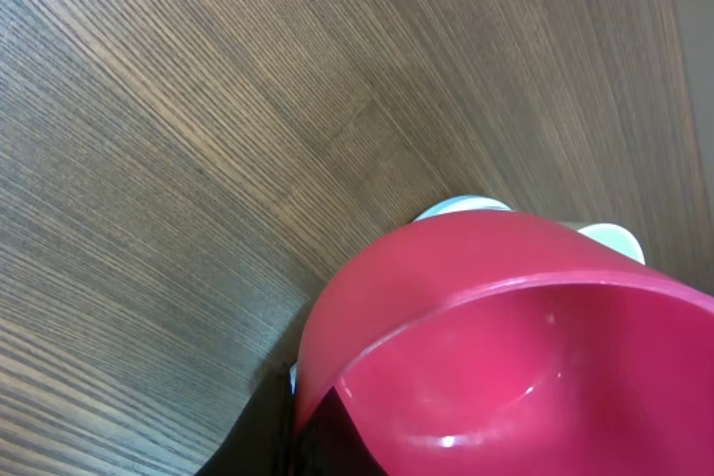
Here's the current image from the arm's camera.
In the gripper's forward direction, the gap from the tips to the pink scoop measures 2 centimeters.
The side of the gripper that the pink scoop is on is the right.
